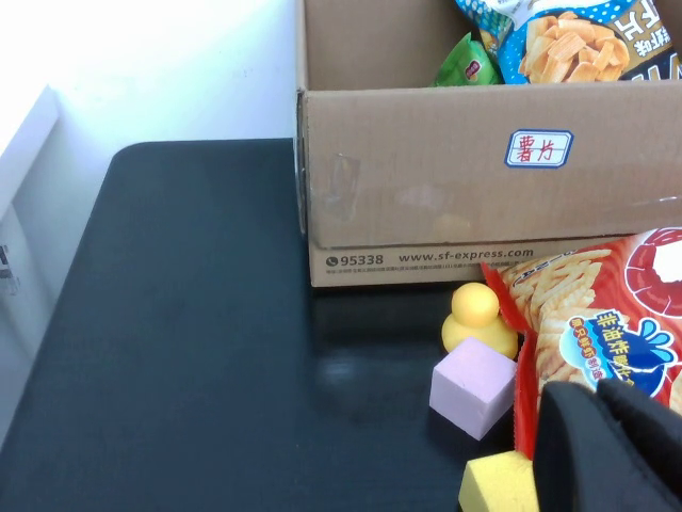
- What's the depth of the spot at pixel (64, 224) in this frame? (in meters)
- 0.710 m
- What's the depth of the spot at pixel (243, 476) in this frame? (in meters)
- 0.358 m
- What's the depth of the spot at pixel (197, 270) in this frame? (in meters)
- 0.496 m
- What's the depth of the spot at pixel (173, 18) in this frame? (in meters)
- 0.579 m
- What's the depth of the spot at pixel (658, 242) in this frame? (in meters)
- 0.365 m
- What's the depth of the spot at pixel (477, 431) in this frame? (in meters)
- 0.370 m
